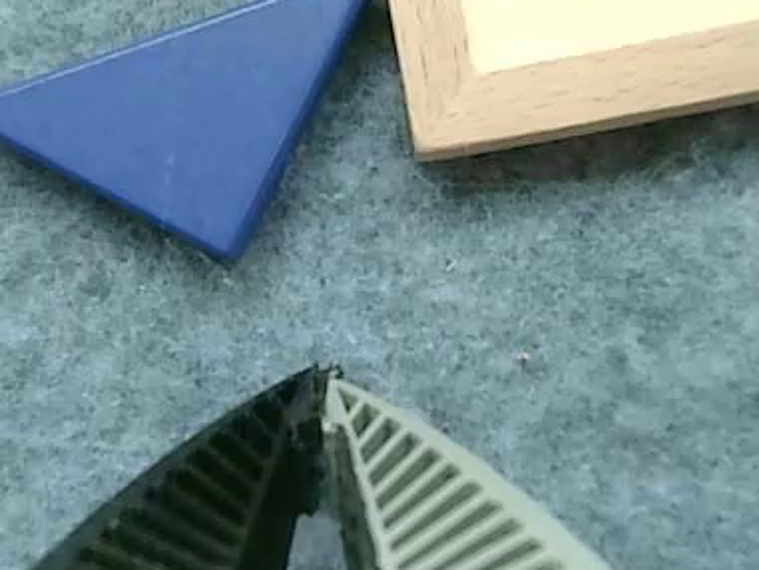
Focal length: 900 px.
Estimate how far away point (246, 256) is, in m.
0.136
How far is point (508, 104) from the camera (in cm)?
12.5
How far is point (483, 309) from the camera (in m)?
0.133
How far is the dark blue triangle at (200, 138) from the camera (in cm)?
12.7
